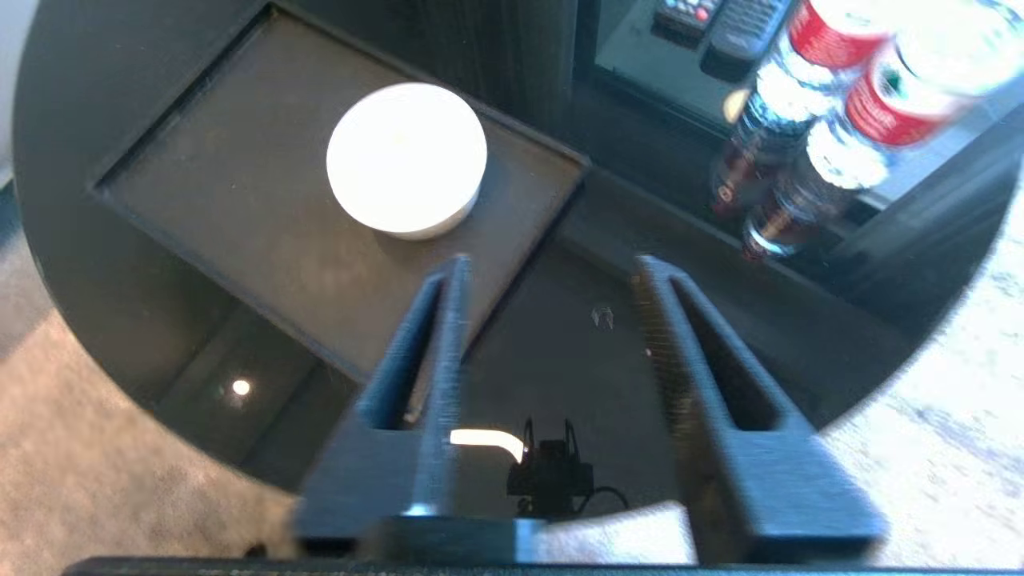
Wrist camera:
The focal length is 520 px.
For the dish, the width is 12.4 centimeters.
